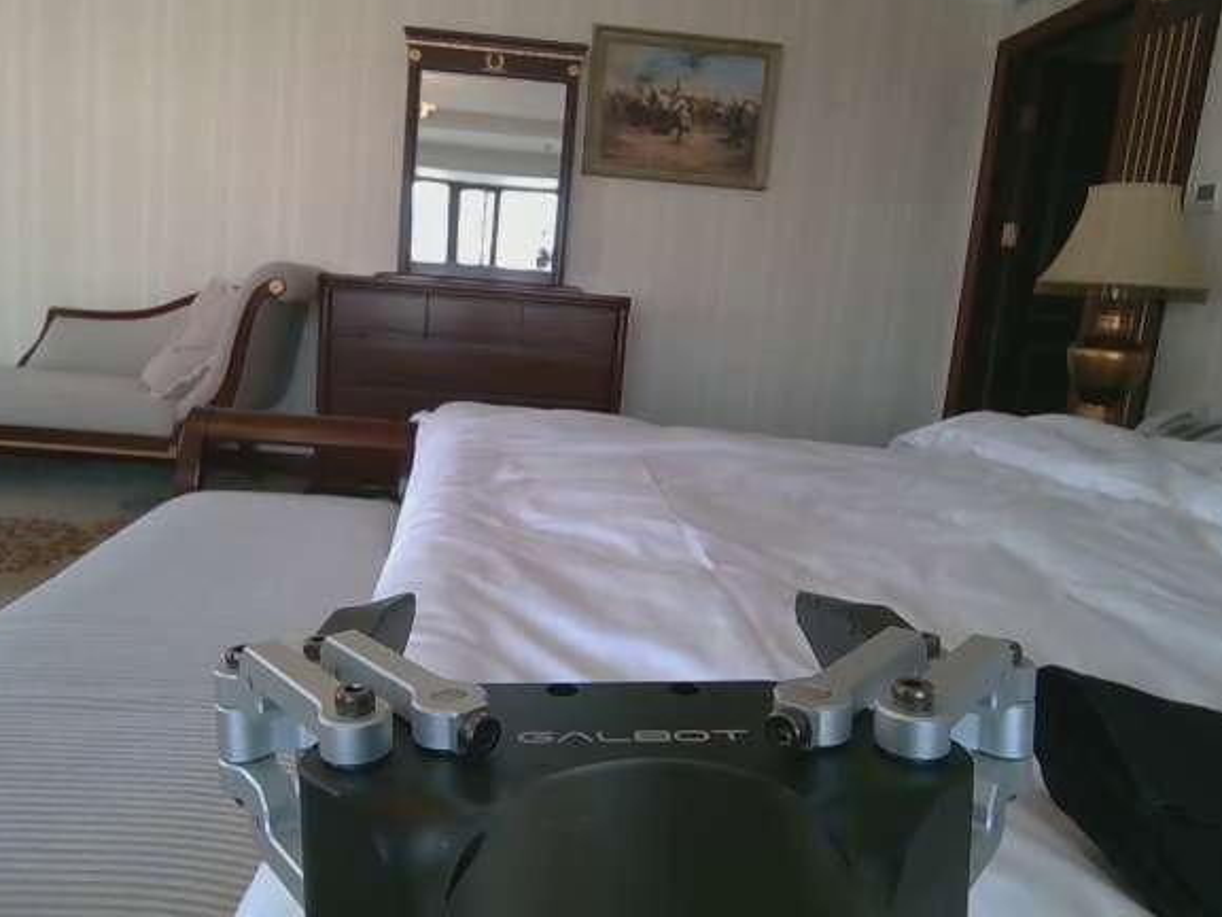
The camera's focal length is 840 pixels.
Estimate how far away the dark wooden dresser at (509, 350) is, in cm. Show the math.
Real span ≈ 112.3 cm
Edges: (321, 345), (623, 354)
Apparent span = √((623 - 321)² + (354 - 345)²) = 302 px
Depth = focal length × real span / apparent span = 840 × 112.3 / 302 = 312.4 cm
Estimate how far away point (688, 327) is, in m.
3.670
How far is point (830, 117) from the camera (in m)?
3.585
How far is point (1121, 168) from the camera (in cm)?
275.9
